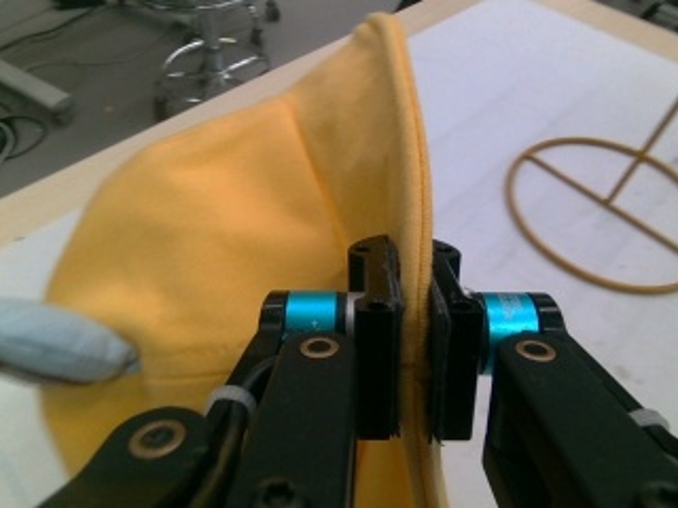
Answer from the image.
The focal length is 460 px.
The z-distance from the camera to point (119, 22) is 68 in.
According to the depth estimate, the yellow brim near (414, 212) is 4 in from the camera.
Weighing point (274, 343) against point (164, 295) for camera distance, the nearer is point (274, 343).
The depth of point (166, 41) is 65 in.
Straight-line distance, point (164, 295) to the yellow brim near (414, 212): 5 in.
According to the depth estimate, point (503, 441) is 3 in from the camera.
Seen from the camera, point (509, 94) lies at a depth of 17 in.
